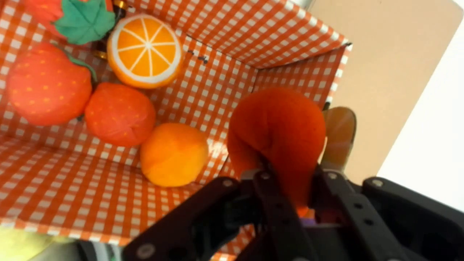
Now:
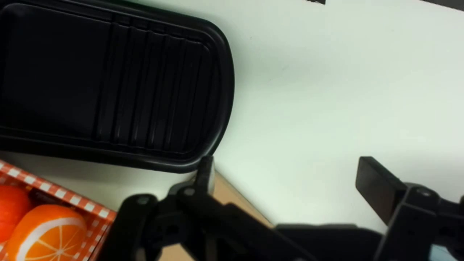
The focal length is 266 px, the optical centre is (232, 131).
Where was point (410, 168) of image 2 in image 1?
out of view
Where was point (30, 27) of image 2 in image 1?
out of view
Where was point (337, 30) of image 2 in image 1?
out of view
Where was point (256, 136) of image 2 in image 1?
out of view
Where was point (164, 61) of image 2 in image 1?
out of view
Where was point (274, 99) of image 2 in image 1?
out of view
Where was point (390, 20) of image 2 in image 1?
out of view
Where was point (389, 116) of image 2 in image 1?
out of view
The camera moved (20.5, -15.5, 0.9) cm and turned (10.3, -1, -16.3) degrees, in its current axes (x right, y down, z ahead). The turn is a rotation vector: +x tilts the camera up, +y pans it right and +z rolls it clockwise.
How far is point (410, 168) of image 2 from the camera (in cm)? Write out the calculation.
Same point in image 1: out of view, so can't triangulate
Estimated depth ≈ 33.7 cm
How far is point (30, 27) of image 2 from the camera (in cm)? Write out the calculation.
Same point in image 1: out of view, so can't triangulate
Estimated depth ≈ 25.6 cm
